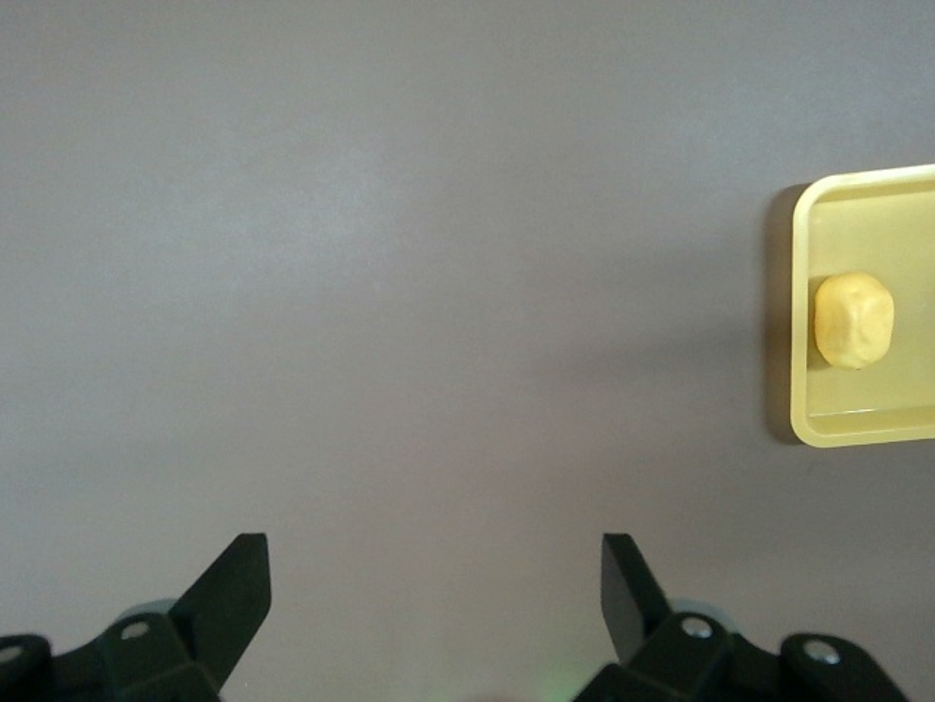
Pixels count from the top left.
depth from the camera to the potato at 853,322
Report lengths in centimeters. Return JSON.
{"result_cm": 52.1}
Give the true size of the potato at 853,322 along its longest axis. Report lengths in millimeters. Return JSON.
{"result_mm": 91}
